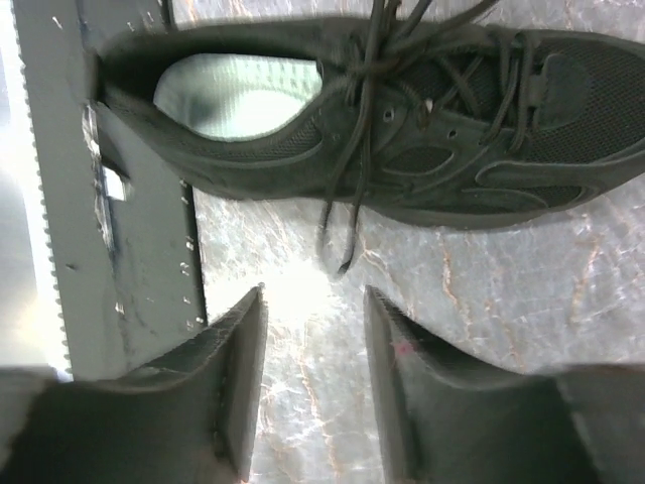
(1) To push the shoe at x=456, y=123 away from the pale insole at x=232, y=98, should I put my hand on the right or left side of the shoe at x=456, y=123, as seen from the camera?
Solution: left
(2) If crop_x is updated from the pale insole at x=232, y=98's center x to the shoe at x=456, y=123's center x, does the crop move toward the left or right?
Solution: right
